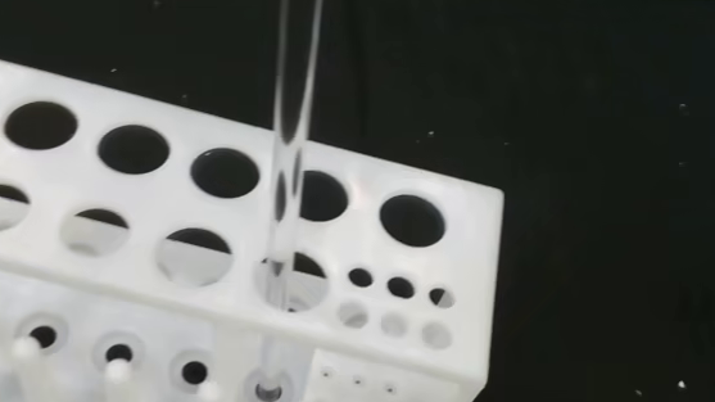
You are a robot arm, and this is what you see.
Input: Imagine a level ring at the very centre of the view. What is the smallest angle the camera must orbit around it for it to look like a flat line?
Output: about 52°
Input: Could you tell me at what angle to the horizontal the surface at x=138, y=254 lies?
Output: about 3°
